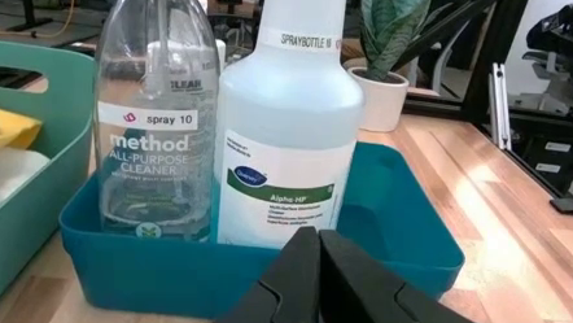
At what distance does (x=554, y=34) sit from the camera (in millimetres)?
706

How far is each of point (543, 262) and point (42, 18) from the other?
532.8 centimetres

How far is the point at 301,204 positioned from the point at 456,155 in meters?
0.44

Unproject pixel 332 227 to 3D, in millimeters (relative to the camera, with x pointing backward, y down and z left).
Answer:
(-270, 43, -30)

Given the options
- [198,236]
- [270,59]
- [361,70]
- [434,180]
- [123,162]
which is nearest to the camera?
[270,59]

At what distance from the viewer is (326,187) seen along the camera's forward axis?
0.24 m

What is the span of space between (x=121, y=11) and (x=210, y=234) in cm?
15.6

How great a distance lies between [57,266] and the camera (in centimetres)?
30.3

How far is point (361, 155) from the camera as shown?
422 mm

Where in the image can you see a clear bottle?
[157, 119]

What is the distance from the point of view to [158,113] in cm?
24.0

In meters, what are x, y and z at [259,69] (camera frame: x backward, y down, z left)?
(-0.224, -0.049, 0.014)

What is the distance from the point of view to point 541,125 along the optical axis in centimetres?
74.9

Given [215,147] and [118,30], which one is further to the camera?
[215,147]

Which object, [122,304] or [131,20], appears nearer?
[131,20]

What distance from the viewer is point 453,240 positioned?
27.9 centimetres

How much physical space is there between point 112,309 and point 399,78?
0.54 meters

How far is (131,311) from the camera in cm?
27.5
